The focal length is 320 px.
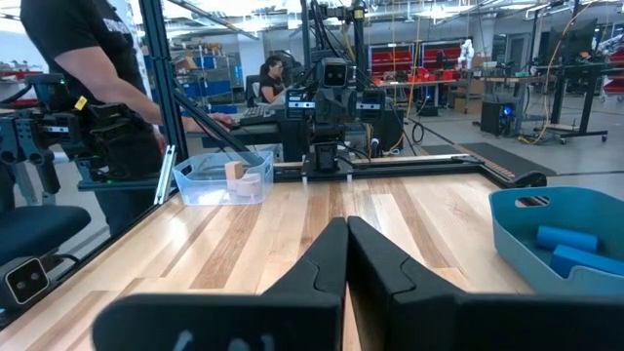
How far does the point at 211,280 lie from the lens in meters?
0.415

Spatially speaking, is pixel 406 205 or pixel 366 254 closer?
pixel 366 254

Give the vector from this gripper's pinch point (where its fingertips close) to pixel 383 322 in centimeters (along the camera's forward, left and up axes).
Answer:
(-4.5, -0.3, -1.1)

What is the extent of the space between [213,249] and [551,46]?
5.054 meters

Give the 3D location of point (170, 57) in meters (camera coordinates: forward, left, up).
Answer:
(0.726, 0.343, 0.278)

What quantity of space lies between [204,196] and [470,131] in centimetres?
460.5

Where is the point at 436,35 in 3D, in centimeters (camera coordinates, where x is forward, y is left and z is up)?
(433.4, -164.0, 195.3)

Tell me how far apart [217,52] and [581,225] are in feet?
14.366

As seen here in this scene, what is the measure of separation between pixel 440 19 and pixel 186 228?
15.433 feet

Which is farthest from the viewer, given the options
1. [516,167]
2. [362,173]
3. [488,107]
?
[488,107]

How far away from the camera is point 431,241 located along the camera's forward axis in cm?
47.3

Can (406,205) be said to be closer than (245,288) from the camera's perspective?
No

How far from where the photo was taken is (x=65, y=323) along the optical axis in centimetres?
35.4

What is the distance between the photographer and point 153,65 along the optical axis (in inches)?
27.81

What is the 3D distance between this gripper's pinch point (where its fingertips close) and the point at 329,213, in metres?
0.481

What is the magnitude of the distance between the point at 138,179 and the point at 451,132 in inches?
173.65

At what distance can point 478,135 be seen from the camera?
4.344 m

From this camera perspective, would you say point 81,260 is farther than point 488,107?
No

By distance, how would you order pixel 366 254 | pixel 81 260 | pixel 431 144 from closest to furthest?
1. pixel 366 254
2. pixel 81 260
3. pixel 431 144

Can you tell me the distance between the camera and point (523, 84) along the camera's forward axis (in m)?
4.177

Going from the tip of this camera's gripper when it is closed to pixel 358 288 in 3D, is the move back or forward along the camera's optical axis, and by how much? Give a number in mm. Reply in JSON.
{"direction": "back", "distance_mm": 26}

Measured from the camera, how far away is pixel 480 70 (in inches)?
173.90

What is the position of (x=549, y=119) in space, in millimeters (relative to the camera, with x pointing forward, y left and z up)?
(4292, -3186, 788)

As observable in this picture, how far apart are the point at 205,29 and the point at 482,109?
13.056 feet

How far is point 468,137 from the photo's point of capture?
13.766 ft

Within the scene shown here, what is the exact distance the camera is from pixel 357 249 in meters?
0.083

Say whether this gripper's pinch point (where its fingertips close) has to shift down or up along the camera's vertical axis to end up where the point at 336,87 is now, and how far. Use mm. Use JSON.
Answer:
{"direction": "up", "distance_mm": 184}
